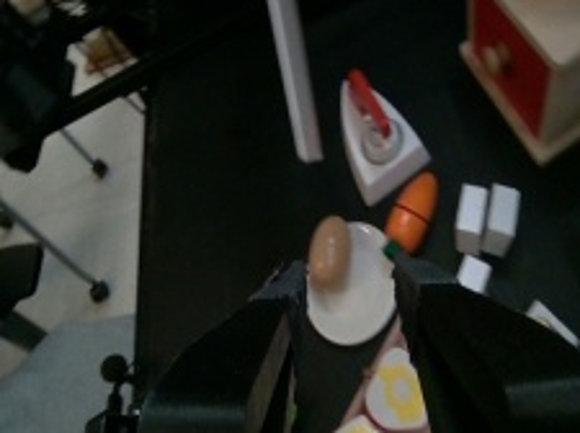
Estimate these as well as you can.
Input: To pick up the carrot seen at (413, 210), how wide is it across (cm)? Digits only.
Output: 3.3
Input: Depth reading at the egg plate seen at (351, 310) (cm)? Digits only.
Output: 40.7
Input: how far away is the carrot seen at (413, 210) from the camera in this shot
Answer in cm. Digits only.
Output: 39.3
